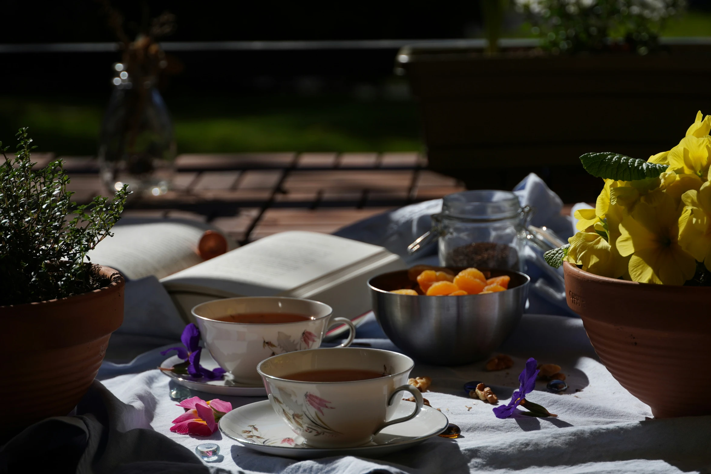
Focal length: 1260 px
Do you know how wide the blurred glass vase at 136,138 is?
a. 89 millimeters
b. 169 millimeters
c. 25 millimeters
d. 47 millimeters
a
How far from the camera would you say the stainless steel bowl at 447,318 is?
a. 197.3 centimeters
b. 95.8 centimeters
b
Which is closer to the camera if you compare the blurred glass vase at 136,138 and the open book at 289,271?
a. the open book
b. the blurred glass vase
a
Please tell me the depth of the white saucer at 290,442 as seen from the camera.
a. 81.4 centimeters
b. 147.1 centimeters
a
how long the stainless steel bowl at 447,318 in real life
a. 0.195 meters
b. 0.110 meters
b
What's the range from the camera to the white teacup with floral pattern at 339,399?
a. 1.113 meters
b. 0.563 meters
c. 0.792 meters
c
